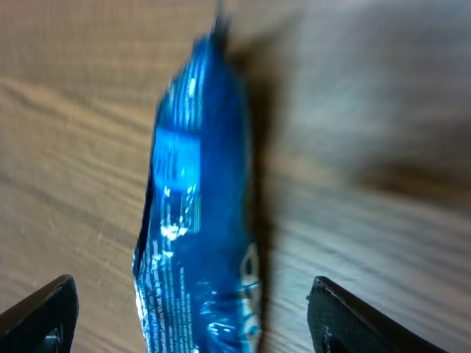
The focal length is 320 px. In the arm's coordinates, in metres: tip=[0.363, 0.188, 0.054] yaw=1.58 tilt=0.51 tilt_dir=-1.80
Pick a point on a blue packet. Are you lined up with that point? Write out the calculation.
Blue packet: at (195, 255)
Where the gripper would land: (232, 244)
Gap right in the image ≈ -0.011 m
Gap up in the image ≈ -0.004 m
Image right, in the arm's axes = (cos(yaw), sin(yaw)) = (cos(1.58), sin(1.58)) = (-0.009, 1.000)
Image up, in the arm's axes = (-sin(yaw), cos(yaw)) = (-1.000, -0.009)
Move = gap right * image right + gap up * image up = -0.011 * (-0.009, 1.000) + (-0.004) * (-1.000, -0.009) = (0.004, -0.011) m
Goal = tip + move = (0.363, 0.188) + (0.004, -0.011) = (0.367, 0.177) m
Distance to move = sqrt(0.004^2 + (-0.011)^2) = 0.012 m
Lined up (within 0.02 m)? 0.012 < 0.02, so yes
